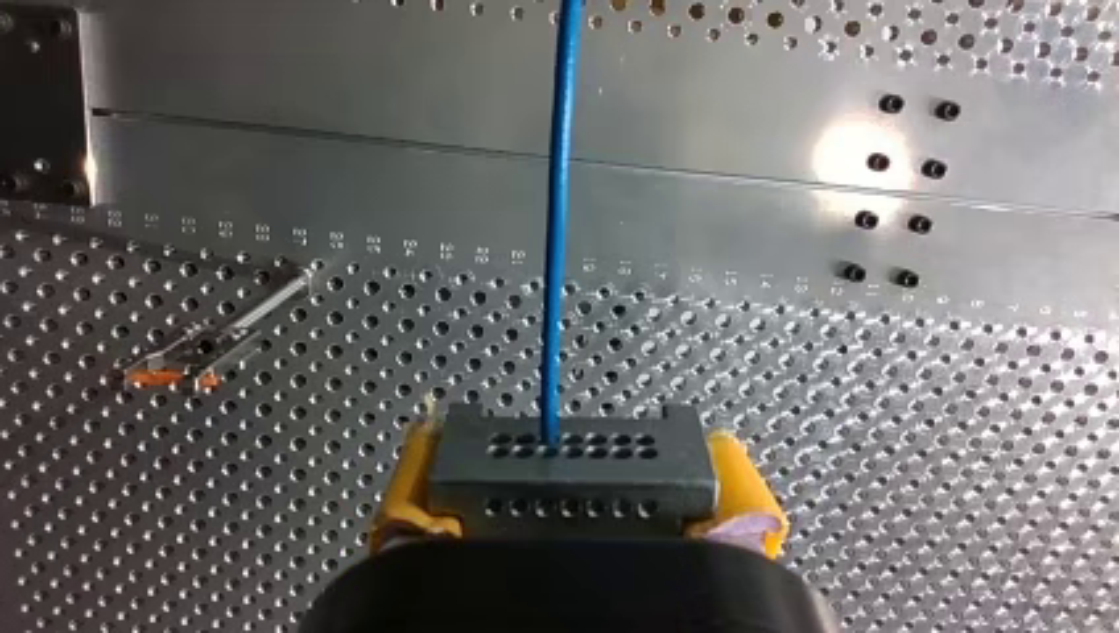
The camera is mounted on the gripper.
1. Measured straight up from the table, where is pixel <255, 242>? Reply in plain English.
Pixel <255, 242> is 0.0 cm above the table.
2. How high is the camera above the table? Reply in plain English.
The camera is 43.4 cm above the table.
